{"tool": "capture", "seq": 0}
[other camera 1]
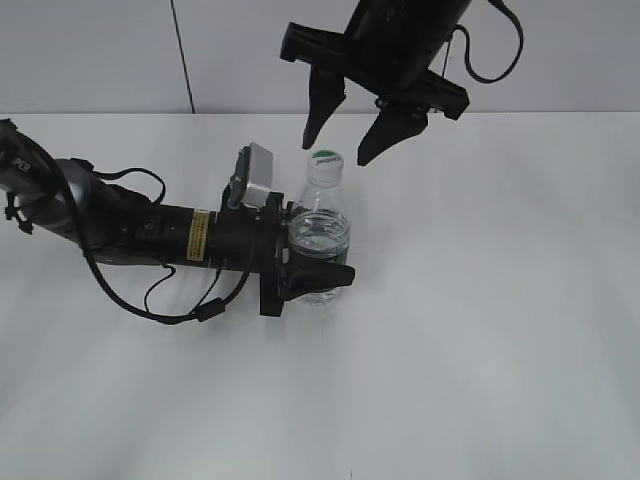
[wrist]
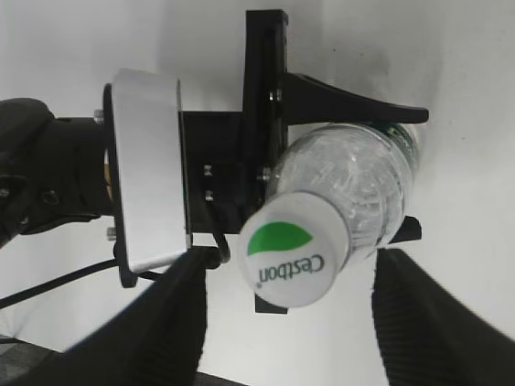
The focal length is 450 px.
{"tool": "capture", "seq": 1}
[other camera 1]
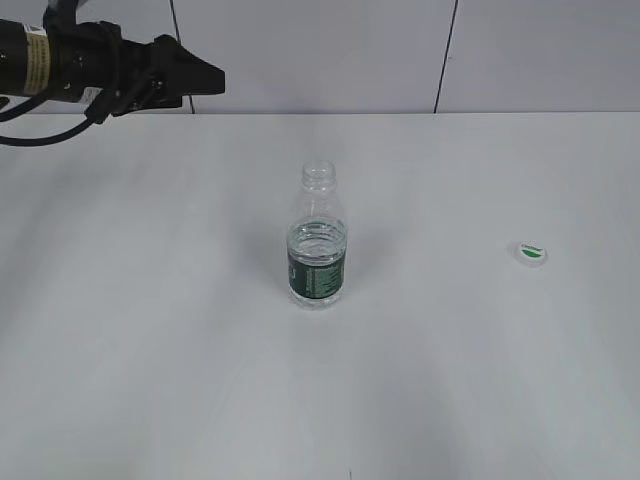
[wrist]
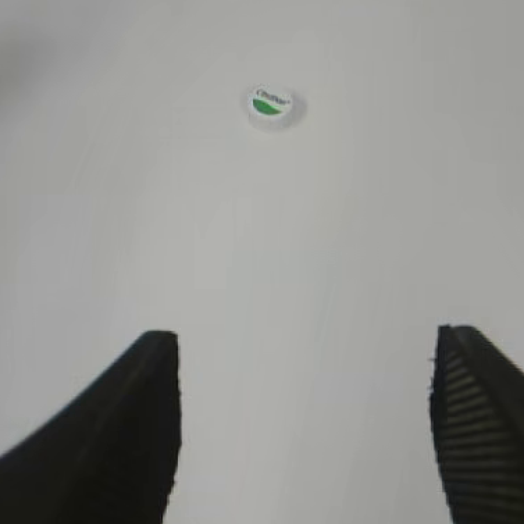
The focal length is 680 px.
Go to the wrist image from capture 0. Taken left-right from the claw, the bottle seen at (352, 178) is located 2.3 centimetres right.
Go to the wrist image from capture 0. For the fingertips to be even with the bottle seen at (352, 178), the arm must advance 4.8 centimetres.
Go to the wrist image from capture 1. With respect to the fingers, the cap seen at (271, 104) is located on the left.
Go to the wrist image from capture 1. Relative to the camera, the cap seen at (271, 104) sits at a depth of 45.3 centimetres.
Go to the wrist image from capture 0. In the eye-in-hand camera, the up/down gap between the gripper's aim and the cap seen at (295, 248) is 0.8 centimetres up.
